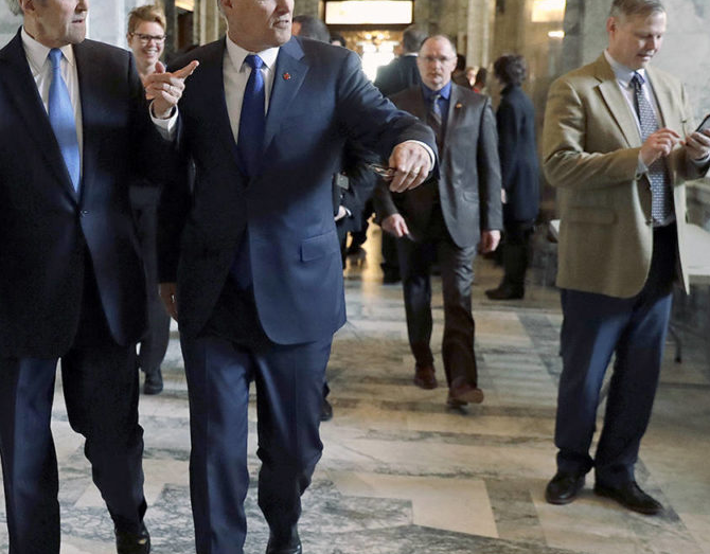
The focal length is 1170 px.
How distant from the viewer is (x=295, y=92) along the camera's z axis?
3.23 meters

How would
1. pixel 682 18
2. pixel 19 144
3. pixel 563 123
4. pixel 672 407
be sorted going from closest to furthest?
pixel 19 144
pixel 563 123
pixel 672 407
pixel 682 18

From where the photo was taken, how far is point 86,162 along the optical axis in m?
3.21

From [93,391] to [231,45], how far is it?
3.47 feet

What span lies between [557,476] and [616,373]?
48 cm

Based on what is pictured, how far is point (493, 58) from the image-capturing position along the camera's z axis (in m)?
17.4

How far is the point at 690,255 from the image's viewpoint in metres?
5.66

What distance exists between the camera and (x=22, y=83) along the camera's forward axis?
314cm

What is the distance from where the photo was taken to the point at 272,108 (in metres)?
3.20

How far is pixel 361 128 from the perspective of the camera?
3.29 metres

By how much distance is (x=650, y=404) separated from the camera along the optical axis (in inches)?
183

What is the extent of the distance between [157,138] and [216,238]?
32cm

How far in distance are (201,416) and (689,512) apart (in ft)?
7.61

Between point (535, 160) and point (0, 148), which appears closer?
point (0, 148)

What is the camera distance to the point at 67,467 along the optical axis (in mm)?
5034

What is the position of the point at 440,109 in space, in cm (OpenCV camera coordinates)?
(44, -86, 608)

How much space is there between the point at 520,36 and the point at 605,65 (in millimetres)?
9557

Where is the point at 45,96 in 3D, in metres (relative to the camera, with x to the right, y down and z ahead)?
(-0.84, -0.49, 3.18)

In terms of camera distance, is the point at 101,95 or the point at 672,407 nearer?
the point at 101,95

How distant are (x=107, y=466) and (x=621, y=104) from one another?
2.31m

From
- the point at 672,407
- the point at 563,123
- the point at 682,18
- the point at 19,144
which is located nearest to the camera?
the point at 19,144

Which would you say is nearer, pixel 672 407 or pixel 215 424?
pixel 215 424

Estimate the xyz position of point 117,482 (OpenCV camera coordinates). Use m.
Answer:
(-0.72, 0.63, 3.57)
